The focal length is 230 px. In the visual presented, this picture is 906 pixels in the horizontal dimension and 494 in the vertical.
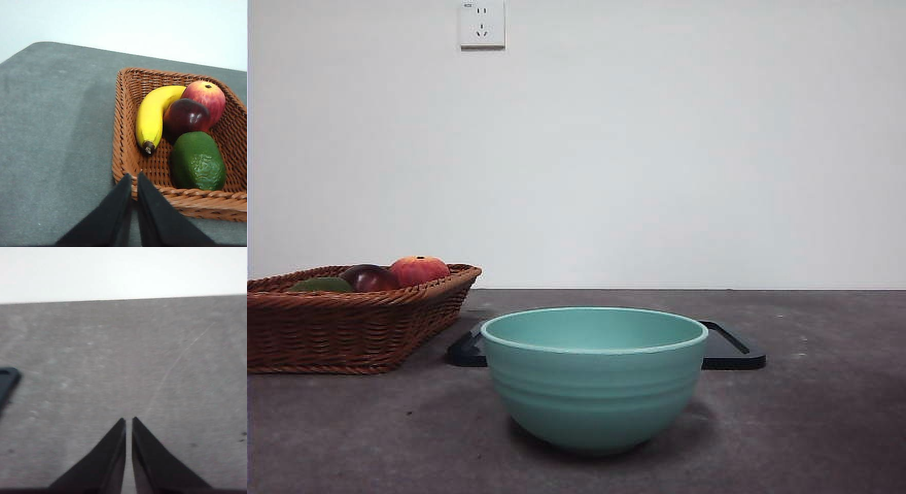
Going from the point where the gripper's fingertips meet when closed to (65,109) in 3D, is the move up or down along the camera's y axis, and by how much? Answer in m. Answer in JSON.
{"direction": "up", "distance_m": 0.054}

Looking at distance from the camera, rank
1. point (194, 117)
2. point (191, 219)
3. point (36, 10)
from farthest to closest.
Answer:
point (36, 10) → point (194, 117) → point (191, 219)

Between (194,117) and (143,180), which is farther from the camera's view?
(194,117)

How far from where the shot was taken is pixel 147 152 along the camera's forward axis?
0.277m

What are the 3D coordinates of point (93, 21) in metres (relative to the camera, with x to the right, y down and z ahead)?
(-0.086, -0.296, 0.682)

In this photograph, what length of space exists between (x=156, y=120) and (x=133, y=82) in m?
0.133

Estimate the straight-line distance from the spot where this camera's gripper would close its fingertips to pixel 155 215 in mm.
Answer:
43

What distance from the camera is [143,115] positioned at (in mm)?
315

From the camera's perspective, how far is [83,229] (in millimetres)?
74

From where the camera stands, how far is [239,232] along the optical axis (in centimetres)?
23.8

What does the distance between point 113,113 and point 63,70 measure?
0.206 meters

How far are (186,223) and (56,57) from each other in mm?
605

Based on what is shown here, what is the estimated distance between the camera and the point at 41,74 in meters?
0.511

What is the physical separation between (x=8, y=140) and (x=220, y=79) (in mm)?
541

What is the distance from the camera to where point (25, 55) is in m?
0.594

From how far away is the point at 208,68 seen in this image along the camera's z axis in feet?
2.302

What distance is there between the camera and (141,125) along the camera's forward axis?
0.299 m

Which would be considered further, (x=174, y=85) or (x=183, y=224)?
(x=174, y=85)

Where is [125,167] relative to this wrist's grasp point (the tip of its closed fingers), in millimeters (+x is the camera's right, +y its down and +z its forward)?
(-5, 9, 81)

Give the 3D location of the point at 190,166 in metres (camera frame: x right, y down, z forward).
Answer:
(0.069, 0.044, 0.238)

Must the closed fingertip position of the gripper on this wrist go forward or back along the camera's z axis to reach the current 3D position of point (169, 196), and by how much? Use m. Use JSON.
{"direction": "forward", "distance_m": 0.067}

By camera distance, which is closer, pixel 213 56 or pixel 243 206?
pixel 243 206

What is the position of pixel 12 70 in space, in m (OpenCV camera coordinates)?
(-0.233, -0.111, 0.508)

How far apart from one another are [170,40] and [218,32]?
0.140 metres

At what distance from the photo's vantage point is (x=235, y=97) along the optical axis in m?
0.373

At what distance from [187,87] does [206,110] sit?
0.069m

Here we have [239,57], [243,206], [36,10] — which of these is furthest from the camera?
[239,57]
